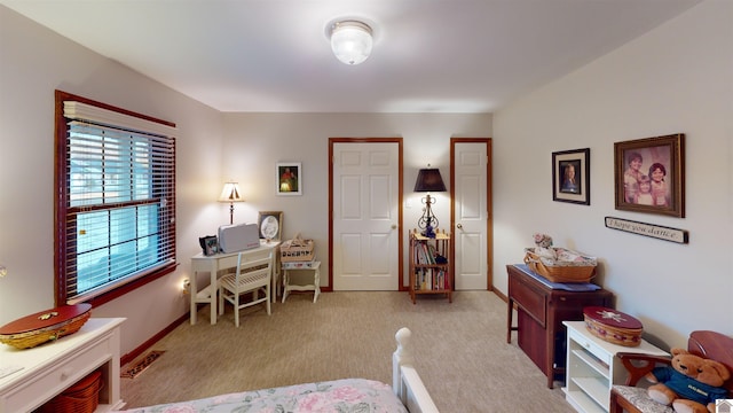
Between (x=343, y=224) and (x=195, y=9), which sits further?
(x=343, y=224)

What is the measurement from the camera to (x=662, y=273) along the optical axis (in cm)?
173

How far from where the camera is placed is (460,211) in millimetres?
3875

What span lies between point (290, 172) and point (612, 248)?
3.38 meters

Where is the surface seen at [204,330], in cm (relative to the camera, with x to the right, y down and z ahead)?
(-160, 123, 283)

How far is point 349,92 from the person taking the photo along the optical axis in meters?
2.96

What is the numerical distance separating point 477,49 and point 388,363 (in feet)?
8.14

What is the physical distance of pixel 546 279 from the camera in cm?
221

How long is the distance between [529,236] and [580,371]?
1.41 m

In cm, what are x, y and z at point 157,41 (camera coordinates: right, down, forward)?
(-139, -109, 190)

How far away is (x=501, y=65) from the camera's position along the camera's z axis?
2.32m

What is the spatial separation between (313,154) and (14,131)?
2574 millimetres

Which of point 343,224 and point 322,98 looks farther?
point 343,224

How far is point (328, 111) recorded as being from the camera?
377 centimetres

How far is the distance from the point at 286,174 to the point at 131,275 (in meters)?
1.97

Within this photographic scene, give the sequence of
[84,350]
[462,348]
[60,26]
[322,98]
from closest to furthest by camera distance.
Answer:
[84,350] < [60,26] < [462,348] < [322,98]

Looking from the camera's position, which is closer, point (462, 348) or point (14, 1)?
point (14, 1)

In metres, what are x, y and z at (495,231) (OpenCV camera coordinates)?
(1.72, 0.33, 3.82)

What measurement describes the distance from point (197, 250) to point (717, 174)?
13.9 ft

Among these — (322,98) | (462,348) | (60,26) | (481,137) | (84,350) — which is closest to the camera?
(84,350)

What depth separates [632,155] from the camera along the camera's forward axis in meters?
1.90

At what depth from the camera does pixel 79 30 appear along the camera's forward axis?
1.76 m

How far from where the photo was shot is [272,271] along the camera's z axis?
3.43m
